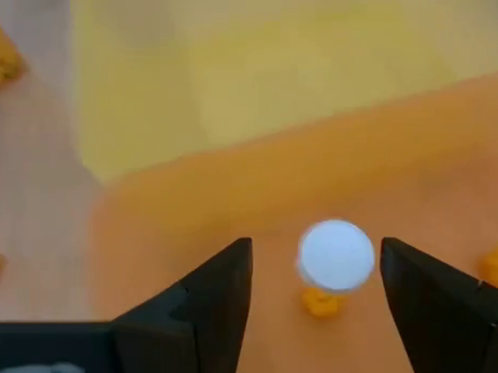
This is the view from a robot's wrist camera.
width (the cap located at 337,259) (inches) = 1.0
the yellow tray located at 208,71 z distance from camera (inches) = 10.5
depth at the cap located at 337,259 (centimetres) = 12.4
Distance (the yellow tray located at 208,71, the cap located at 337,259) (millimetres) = 199
